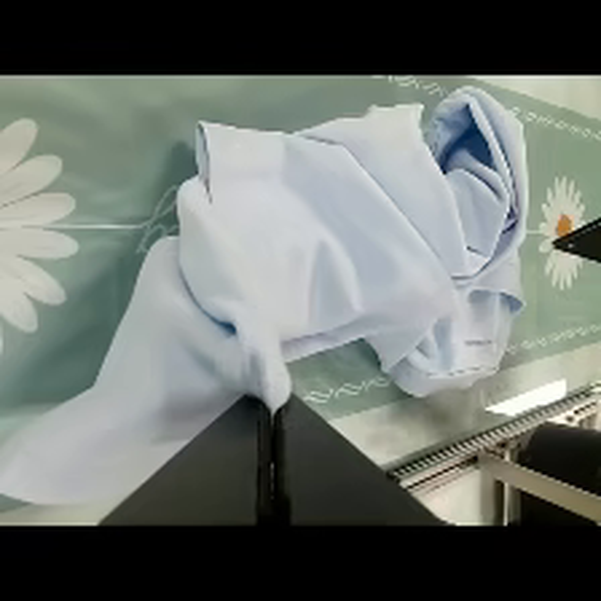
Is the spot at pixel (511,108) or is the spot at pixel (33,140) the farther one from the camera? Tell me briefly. Probably the spot at pixel (511,108).
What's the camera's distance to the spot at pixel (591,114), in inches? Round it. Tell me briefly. Maybe 30 inches.
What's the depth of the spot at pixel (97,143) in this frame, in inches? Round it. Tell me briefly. Around 13 inches.
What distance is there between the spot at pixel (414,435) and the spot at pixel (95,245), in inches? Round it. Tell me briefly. 12 inches or so.
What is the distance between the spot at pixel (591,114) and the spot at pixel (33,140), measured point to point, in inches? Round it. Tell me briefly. About 27 inches.
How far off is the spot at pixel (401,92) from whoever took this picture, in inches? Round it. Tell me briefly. Close to 19 inches.
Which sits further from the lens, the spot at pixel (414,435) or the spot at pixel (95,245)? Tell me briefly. It's the spot at pixel (414,435).
